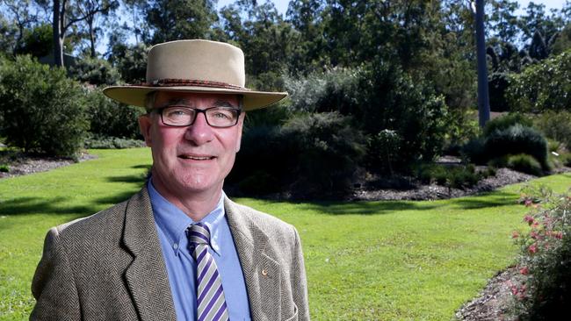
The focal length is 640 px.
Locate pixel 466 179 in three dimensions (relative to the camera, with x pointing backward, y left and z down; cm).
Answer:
(-1573, -445, 46)

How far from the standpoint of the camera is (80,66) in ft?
136

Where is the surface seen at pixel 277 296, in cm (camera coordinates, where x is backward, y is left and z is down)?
(-221, 3, 47)

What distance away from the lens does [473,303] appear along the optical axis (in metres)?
6.64

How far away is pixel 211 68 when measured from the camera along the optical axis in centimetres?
217

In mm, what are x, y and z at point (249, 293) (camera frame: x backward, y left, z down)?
(-2109, 120, 438)

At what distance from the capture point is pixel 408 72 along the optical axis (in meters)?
32.1

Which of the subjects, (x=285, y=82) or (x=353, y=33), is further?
(x=353, y=33)

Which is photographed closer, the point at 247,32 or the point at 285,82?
the point at 285,82

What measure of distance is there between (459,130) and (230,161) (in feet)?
79.8

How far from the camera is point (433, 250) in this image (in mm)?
8953

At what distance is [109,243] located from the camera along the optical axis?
2010 mm

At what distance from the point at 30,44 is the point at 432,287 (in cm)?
4939

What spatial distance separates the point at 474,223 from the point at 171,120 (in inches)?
382

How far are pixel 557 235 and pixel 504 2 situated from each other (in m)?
45.1

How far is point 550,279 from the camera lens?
518 cm

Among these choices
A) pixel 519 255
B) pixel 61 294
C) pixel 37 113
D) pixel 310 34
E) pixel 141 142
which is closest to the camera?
pixel 61 294

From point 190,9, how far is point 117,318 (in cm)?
5387

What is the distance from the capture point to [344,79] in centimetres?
1808

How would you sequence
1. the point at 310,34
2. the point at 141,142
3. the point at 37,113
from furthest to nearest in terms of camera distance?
the point at 310,34 > the point at 141,142 > the point at 37,113

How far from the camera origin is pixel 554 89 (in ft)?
105

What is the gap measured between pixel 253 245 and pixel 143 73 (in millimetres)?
43649
